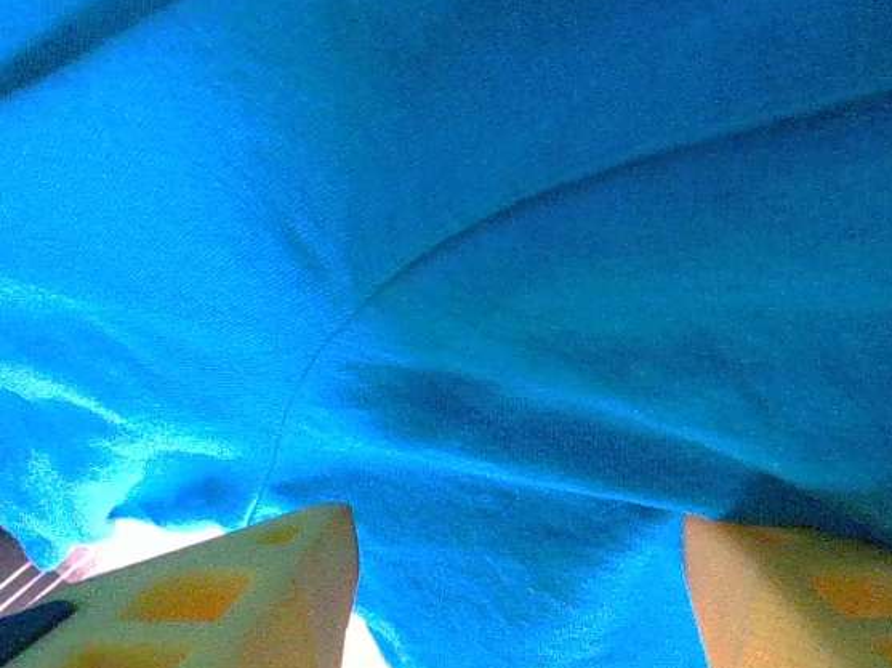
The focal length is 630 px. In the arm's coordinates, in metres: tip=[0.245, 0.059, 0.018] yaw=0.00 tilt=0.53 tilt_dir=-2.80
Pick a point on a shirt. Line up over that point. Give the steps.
Shirt: at (561, 151)
Where the gripper would land: (549, 493)
Gap right in the picture: about -0.001 m
Gap up in the picture: about 0.055 m
Picture right, in the arm's axes = (cos(yaw), sin(yaw)) = (cos(0.00), sin(0.00)) = (1.000, 0.000)
Picture up, in the arm's axes = (-sin(yaw), cos(yaw)) = (0.000, 1.000)
Move = gap right * picture right + gap up * picture up = -0.001 * (1.000, 0.000) + 0.055 * (0.000, 1.000) = (-0.001, 0.055) m
New position = tip + move = (0.245, 0.059) + (-0.001, 0.055) = (0.244, 0.114) m
Distance to move = sqrt((-0.001)^2 + 0.055^2) = 0.055 m
Lined up before moving (within 0.02 m)? 0.055 >= 0.02, so no
